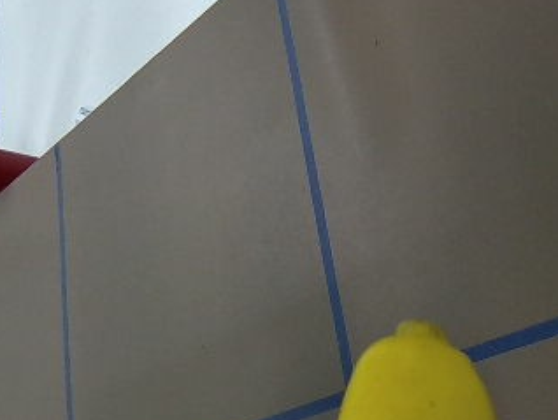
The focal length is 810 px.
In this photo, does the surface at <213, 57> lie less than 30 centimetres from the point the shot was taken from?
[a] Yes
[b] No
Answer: b
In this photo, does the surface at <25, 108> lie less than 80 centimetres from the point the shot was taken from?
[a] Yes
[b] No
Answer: b
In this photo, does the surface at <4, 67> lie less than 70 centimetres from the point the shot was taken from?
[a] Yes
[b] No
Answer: b
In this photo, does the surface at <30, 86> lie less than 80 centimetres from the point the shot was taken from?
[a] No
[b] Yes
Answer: a
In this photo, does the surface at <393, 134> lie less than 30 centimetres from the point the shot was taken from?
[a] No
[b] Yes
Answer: a
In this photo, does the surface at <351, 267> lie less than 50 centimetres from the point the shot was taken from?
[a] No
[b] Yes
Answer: a
